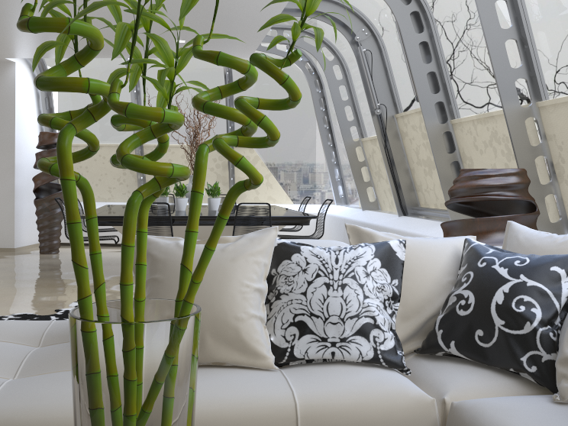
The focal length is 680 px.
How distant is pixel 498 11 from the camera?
5.16 meters

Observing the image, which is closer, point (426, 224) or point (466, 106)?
point (466, 106)

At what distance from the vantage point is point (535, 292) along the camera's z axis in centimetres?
236

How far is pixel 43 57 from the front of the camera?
9907 mm

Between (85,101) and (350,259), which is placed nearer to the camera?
(350,259)

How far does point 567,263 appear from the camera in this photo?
2403 mm

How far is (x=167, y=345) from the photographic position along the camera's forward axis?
0.99 m

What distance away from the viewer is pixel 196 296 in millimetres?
2415

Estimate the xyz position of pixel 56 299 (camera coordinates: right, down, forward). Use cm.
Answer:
(-213, 81, 642)

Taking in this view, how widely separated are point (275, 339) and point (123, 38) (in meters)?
1.68

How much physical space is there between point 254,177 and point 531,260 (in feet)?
5.88

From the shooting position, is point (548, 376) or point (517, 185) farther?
point (517, 185)

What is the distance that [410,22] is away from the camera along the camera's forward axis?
6.34 m

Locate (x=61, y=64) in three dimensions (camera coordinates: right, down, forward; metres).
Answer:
(-0.34, -0.22, 1.02)

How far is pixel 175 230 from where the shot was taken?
7454mm

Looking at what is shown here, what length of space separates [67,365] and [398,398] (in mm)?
1173

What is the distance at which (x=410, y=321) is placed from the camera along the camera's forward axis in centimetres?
263

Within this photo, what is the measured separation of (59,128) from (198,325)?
40cm

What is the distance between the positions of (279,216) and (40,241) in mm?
4647

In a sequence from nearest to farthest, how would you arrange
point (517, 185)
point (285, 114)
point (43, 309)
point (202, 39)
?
point (202, 39), point (517, 185), point (43, 309), point (285, 114)

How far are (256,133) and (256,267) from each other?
8.90 metres

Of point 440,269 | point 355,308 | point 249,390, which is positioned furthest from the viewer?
point 440,269

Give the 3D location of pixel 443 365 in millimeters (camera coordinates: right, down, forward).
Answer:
(575, 546, 2445)
